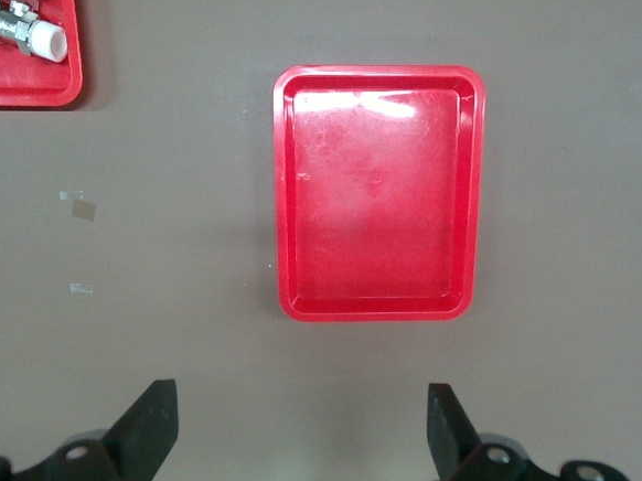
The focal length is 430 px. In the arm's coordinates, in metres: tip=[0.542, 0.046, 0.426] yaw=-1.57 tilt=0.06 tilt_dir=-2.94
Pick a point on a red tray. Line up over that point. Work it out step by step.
Red tray: pixel (377, 141)
Going straight down, the gripper lands at: (320, 226)
Error right in the picture: about 0.079 m
Error up in the picture: about 0.112 m
Picture right, in the arm's axes = (cos(yaw), sin(yaw)) = (cos(-1.57), sin(-1.57)) = (0.001, -1.000)
Picture up, in the arm's axes = (-sin(yaw), cos(yaw)) = (1.000, 0.001)
Move = error right * picture right + error up * picture up = 0.079 * (0.001, -1.000) + 0.112 * (1.000, 0.001) = (0.112, -0.079) m
Target = tip + move = (0.542, 0.046) + (0.112, -0.079) = (0.654, -0.033) m
Distance to move = sqrt(0.112^2 + (-0.079)^2) = 0.137 m
Already lined up (within 0.02 m)? 0.137 >= 0.02, so no
